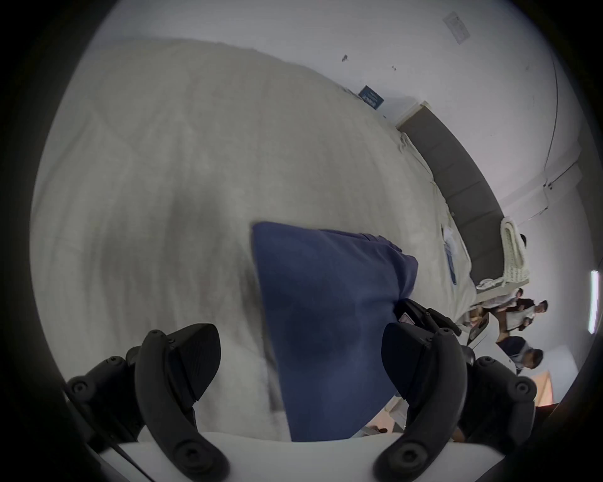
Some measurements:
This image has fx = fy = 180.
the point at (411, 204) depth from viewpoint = 43.3 centimetres
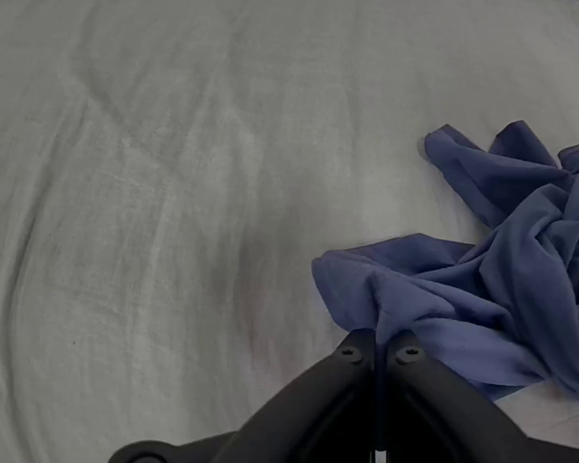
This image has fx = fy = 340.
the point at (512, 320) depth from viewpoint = 15.5 centimetres
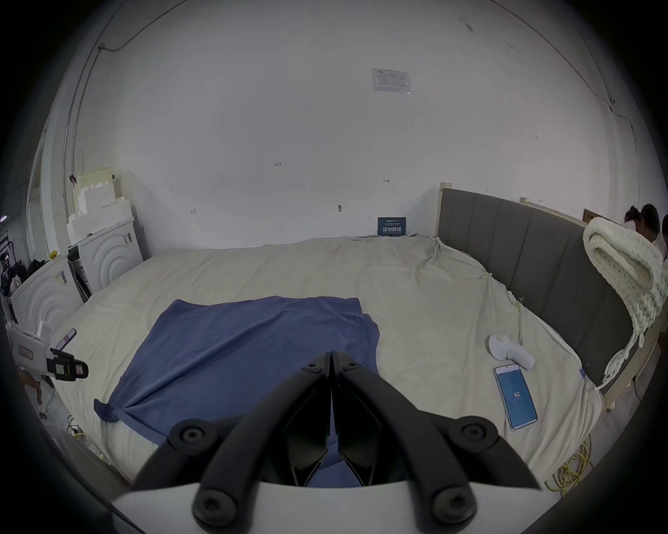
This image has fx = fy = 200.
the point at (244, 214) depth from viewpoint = 111.6 centimetres
